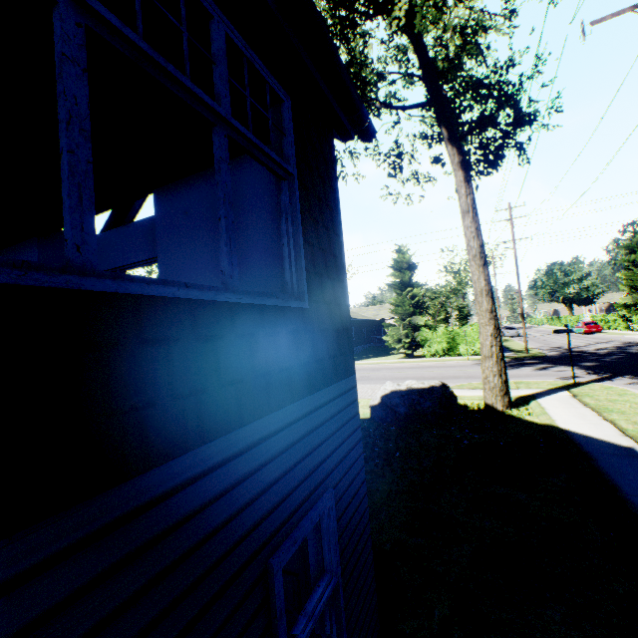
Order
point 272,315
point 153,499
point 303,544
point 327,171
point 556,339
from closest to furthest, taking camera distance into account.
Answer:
1. point 153,499
2. point 272,315
3. point 327,171
4. point 303,544
5. point 556,339

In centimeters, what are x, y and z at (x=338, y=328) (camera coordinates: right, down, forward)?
(23, 11, 370)

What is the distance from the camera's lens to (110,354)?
4.39 feet

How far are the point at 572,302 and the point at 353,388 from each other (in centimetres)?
8087

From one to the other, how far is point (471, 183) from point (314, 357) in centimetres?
1076

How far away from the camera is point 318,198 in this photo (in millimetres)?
3545

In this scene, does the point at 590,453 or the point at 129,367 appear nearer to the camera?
the point at 129,367

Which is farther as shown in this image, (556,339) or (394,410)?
(556,339)

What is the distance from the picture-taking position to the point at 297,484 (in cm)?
256

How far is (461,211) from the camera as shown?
1112 cm

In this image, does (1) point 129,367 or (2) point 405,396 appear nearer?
(1) point 129,367

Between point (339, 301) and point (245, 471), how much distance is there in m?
2.25

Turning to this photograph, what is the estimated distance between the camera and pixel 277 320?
254 centimetres

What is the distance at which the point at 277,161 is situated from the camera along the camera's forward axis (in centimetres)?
279

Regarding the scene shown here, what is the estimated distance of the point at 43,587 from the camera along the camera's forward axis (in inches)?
41.9

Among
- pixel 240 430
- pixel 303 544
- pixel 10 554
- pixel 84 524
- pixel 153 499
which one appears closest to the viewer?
pixel 10 554

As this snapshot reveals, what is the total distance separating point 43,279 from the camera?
1.14 m

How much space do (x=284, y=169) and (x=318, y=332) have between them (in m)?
1.56

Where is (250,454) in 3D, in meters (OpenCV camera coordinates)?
(-0.45, 0.88, 2.08)

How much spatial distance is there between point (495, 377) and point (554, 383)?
16.9 ft

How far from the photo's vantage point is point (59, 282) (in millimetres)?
1183

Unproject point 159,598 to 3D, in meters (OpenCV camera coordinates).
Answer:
(-0.71, 1.25, 1.43)

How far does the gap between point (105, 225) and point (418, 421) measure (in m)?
10.4
